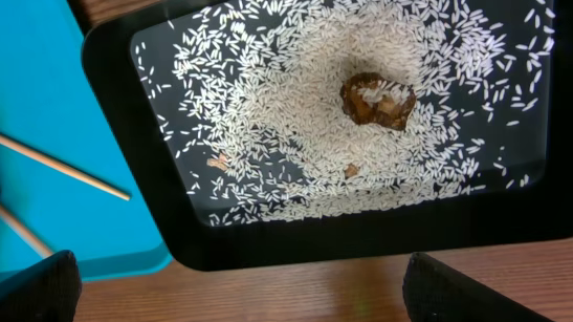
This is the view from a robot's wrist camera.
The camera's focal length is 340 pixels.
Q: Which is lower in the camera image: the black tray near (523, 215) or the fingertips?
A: the fingertips
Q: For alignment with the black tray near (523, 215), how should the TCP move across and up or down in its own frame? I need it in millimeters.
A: 183mm to the right; 61mm down
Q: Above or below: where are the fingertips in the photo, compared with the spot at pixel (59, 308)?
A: above
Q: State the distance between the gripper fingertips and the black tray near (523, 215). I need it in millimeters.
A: 221mm
